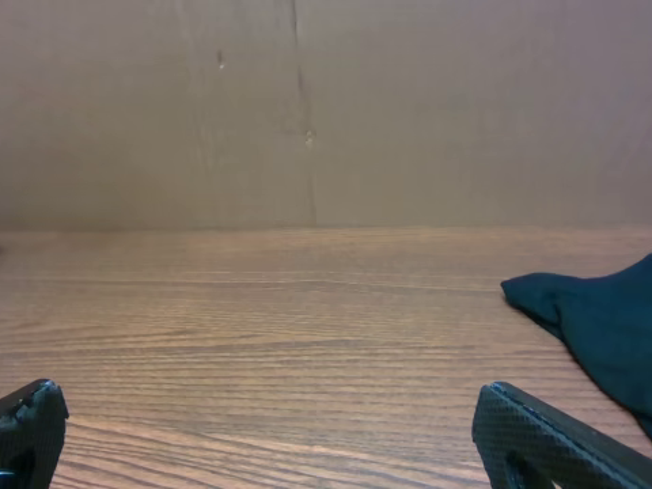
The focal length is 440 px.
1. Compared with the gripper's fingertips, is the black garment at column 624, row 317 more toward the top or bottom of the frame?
Top
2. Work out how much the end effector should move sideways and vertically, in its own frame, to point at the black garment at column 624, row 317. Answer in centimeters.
Right 28.4 cm and down 12.9 cm
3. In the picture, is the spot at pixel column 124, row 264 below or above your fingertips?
Above
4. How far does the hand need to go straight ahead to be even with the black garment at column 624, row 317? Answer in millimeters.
~224 mm
